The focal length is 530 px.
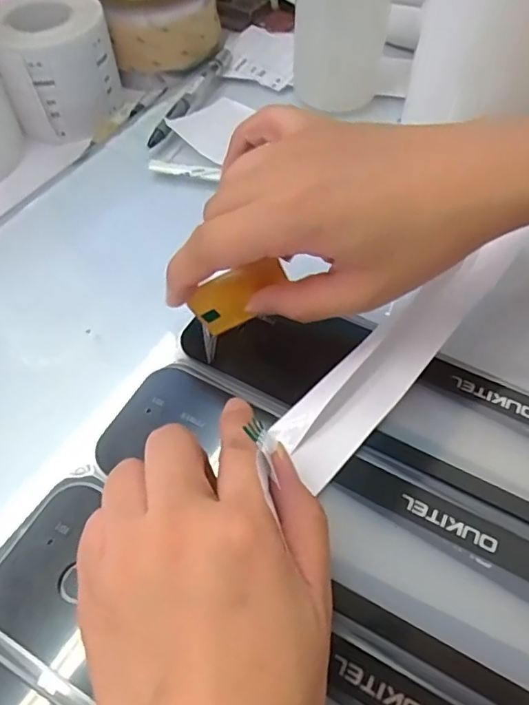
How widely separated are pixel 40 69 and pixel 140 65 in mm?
99

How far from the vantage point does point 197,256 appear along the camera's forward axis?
22.6cm

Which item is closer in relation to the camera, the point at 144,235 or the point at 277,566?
the point at 277,566

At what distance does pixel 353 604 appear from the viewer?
215mm

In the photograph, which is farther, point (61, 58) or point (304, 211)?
point (61, 58)

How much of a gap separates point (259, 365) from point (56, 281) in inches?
7.39

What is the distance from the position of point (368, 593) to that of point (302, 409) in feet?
0.28

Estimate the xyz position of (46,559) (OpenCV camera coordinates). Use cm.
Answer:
(-9.2, 8.7, 22.4)

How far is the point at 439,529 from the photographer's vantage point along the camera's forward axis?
0.23 m

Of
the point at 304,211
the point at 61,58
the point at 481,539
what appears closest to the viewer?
the point at 304,211

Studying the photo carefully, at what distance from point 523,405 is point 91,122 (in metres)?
0.38

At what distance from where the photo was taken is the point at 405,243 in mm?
209

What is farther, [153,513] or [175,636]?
[153,513]

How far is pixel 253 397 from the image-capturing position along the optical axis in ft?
0.88

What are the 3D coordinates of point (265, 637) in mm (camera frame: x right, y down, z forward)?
(0, 87, 163)

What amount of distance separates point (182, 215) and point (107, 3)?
0.19m

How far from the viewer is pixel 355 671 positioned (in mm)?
202

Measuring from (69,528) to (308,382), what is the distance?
14.2cm

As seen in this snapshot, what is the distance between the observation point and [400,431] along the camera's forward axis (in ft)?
0.86

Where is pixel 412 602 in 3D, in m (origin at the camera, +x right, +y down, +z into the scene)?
(0.061, 0.103, 0.220)

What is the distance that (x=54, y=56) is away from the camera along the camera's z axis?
0.38 m

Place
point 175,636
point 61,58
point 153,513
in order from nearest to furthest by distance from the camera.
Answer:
point 175,636 < point 153,513 < point 61,58

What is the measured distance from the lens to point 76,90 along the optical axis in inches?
15.95
